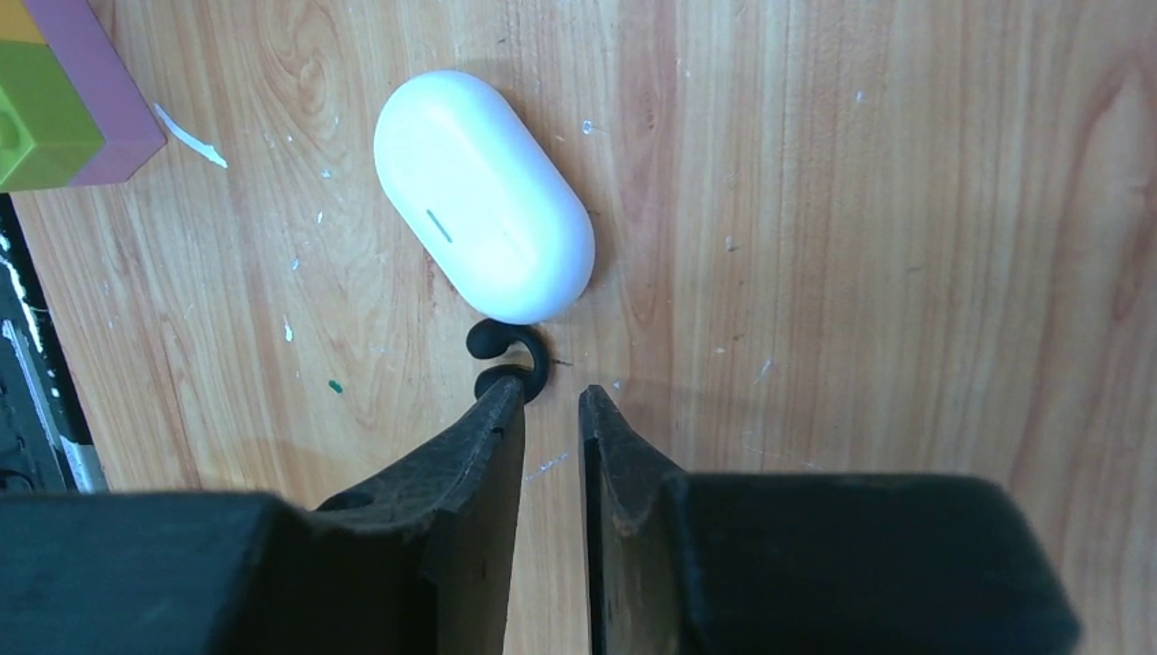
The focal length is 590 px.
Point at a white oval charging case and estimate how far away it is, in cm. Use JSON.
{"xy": [475, 187], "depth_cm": 13.5}
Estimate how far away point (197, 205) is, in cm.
20.1
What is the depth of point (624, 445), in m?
0.100
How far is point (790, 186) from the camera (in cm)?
13.3
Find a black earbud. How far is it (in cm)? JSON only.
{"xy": [491, 335], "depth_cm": 16.8}
